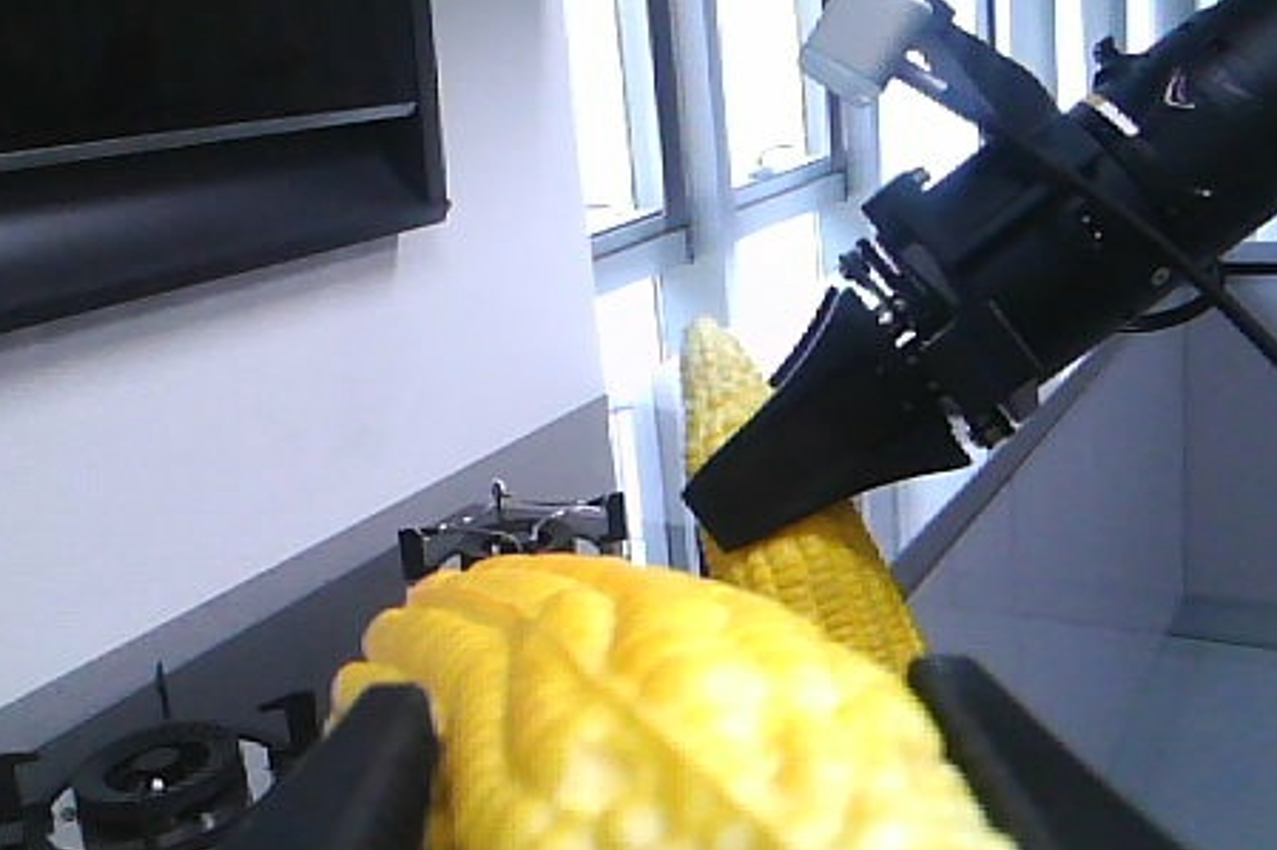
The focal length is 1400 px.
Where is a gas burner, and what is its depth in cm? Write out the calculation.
Position in the image: (507, 524)
Edges: (398, 539), (623, 508)
Apparent span = √((623 - 398)² + (539 - 508)²) = 227 px
Real span ≈ 19.3 cm
Depth = focal length · real span / apparent span = 1400 · 19.3 / 227 = 119.0 cm
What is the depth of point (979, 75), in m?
0.377
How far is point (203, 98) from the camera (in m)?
1.111
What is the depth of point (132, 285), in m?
1.094
